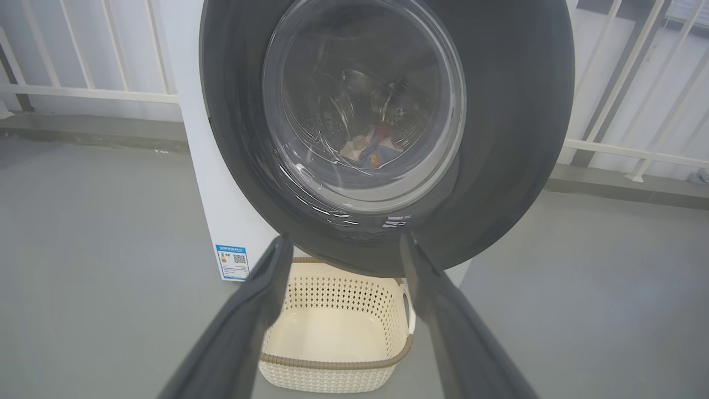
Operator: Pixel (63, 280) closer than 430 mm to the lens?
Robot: no
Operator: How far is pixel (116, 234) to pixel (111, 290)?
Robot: about 174 mm
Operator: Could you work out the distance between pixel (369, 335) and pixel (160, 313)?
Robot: about 437 mm
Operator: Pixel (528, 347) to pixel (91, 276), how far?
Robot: about 982 mm
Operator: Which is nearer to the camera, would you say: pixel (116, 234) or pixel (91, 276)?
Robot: pixel (91, 276)
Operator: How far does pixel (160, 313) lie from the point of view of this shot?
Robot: about 551 mm
